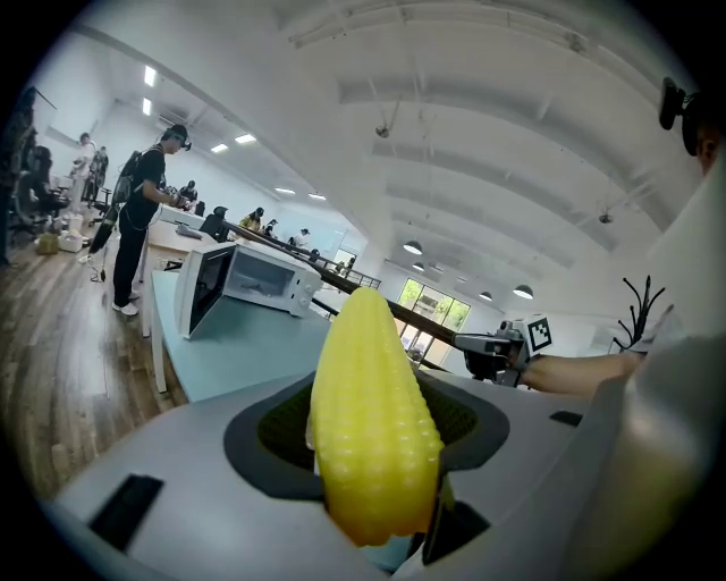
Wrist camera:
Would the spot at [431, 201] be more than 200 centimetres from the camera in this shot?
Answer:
yep
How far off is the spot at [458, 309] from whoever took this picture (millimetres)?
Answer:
That's 6216 millimetres.
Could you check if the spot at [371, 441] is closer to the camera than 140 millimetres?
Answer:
yep
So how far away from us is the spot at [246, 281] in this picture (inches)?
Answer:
Its depth is about 31 inches.
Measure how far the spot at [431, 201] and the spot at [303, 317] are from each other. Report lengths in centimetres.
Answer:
Best guess: 439 centimetres.
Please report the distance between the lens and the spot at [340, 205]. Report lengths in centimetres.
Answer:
The spot at [340, 205] sits about 352 centimetres away.
